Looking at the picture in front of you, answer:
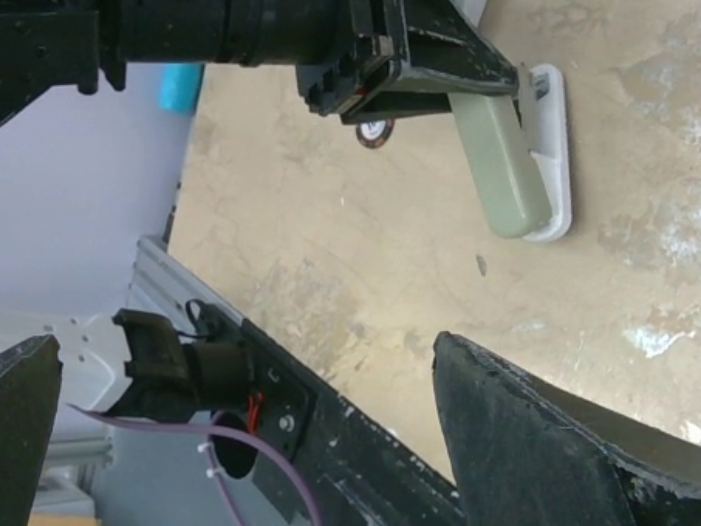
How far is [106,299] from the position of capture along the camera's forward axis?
833 millimetres

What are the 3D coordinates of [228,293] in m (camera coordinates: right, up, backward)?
(-0.127, -0.031, -0.679)

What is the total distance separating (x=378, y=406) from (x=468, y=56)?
0.863ft

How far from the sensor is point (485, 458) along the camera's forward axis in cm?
11.9

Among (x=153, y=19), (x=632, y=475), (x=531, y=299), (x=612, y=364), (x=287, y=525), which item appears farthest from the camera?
(x=287, y=525)

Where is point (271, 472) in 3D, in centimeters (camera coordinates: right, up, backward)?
(-7.1, -18.6, -59.1)

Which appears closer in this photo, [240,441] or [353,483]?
[353,483]

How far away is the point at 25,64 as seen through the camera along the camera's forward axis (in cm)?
26.7

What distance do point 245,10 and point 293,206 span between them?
12.03 inches

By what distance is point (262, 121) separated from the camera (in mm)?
650

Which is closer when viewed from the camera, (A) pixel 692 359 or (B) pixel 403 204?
(A) pixel 692 359

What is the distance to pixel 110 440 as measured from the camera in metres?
0.86

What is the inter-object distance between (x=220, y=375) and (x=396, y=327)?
0.581ft

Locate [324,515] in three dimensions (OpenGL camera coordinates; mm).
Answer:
(-22, -201, -535)

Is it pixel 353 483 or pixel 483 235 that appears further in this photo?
pixel 353 483

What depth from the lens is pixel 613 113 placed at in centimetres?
38.9

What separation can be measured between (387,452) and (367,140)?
0.24m

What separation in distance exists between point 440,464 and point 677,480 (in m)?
0.41

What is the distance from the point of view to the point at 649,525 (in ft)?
0.24

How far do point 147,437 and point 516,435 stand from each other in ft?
2.45

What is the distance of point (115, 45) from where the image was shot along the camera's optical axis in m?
0.29

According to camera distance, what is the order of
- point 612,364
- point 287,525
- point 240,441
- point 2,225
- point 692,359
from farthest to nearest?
point 2,225
point 240,441
point 287,525
point 612,364
point 692,359

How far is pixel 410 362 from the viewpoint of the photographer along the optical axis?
487mm
